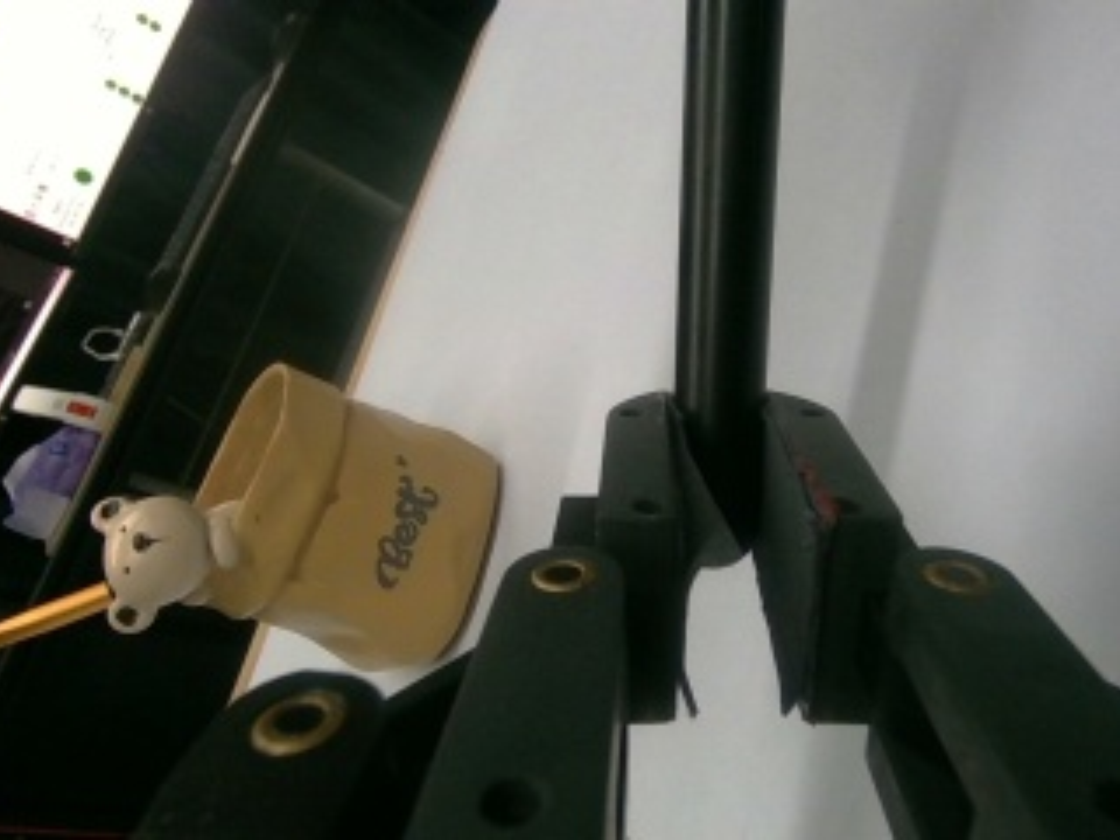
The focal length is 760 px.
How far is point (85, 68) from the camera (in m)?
1.33
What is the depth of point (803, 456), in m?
0.09
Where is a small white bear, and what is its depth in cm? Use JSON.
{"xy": [169, 540], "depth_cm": 19.1}
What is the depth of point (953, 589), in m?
0.07
